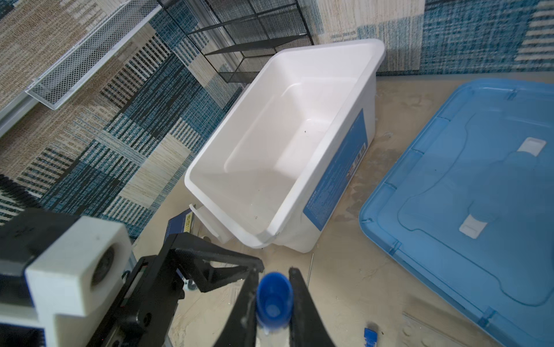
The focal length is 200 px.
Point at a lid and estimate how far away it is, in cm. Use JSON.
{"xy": [456, 212], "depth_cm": 27.7}
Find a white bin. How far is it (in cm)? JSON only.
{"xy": [291, 134], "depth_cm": 49.8}
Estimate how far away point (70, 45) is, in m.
0.50
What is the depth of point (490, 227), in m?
0.25
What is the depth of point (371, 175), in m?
0.37
